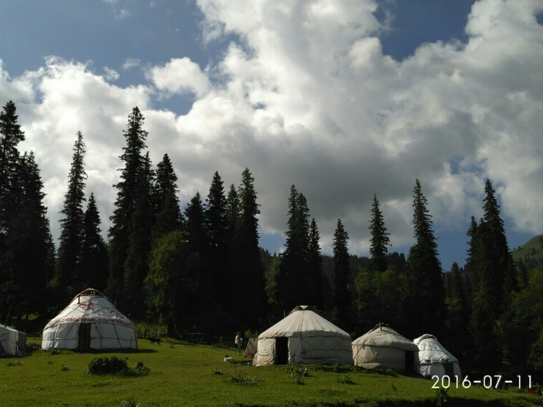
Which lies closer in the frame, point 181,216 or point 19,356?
point 19,356

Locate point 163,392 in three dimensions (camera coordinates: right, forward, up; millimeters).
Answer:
(-3916, 18624, -6835)

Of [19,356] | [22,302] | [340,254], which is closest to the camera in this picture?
[19,356]

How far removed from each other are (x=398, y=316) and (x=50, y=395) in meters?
52.1

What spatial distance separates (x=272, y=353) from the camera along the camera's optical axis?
3144 cm

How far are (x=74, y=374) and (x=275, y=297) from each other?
43059 mm

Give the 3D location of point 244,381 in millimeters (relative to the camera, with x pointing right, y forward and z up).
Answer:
(-1172, 22031, -7527)

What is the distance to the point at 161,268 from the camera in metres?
52.9

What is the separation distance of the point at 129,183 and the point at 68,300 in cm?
1786

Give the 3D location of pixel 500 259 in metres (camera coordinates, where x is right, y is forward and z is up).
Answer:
(29.97, 70.13, -7.40)

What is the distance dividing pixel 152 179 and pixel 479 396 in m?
52.6

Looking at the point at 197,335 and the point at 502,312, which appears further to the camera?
the point at 502,312

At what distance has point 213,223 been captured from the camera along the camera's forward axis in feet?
215

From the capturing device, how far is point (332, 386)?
2225 cm

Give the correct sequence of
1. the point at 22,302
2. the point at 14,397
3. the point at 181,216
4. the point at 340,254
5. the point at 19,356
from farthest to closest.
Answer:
the point at 340,254, the point at 181,216, the point at 22,302, the point at 19,356, the point at 14,397

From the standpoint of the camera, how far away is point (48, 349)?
3578 cm

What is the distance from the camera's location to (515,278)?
68506 mm

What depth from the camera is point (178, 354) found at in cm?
3477

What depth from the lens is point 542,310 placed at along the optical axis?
63548mm

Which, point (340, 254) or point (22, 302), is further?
point (340, 254)

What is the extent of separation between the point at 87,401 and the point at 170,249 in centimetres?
3666

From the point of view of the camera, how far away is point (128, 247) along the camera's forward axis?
205 ft

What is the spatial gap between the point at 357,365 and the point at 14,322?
35.3 m
